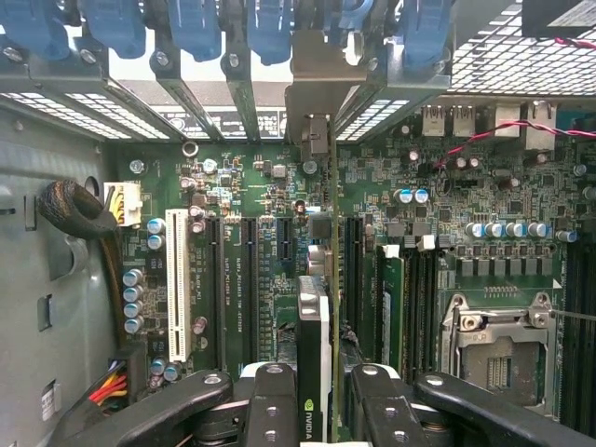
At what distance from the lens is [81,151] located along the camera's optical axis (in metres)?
0.18

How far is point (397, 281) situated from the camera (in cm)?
19.8

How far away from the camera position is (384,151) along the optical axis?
0.22 meters

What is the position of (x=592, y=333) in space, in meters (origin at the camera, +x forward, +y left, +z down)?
(0.234, -0.191, 0.069)

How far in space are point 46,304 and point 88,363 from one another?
4.9 centimetres

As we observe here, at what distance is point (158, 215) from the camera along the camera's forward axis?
21.3 cm

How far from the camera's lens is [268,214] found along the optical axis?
218mm

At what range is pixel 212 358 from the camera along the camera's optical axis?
0.719ft

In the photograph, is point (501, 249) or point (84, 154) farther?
point (501, 249)

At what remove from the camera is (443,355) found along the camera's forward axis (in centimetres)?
22.7

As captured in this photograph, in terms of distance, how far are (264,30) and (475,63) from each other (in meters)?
0.10

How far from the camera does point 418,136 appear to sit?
0.22m

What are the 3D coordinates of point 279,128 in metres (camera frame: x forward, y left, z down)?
(0.196, 0.009, -0.053)

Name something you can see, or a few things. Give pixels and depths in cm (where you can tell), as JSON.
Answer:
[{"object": "processor socket", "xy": [498, 358], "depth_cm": 23.0}, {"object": "gpu", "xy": [323, 318]}]

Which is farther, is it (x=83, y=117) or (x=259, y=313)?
(x=259, y=313)

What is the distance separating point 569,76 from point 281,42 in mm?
140

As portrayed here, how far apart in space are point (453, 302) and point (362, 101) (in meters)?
0.15

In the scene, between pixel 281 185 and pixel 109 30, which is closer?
pixel 109 30
